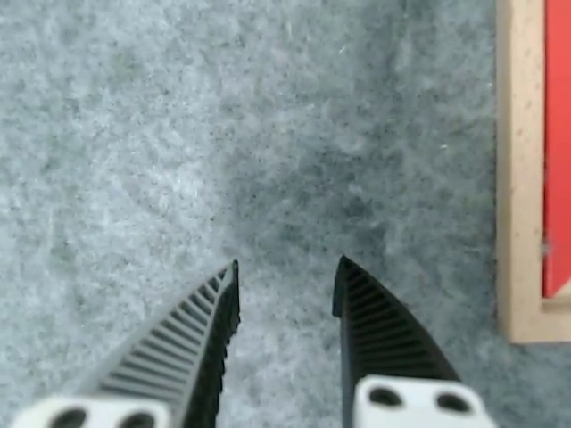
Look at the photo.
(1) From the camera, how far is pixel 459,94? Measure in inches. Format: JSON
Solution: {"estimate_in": 5.0}
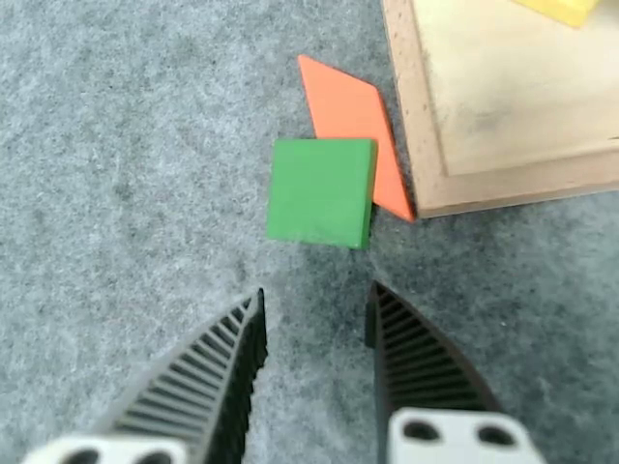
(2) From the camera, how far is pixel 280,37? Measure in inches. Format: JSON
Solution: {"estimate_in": 6.8}
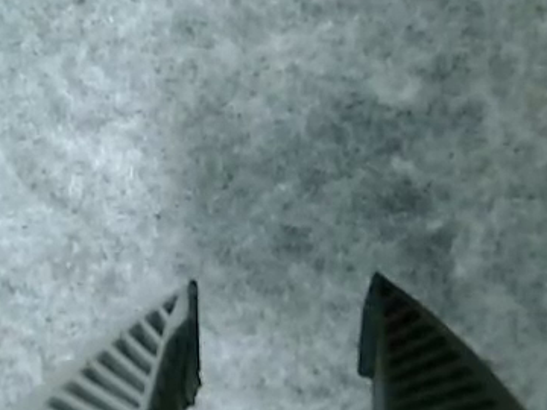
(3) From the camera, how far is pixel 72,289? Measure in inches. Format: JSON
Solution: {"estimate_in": 5.5}
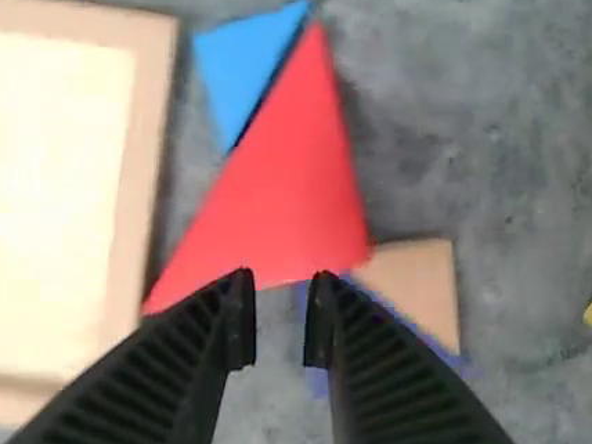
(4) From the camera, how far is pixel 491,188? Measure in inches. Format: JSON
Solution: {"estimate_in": 7.3}
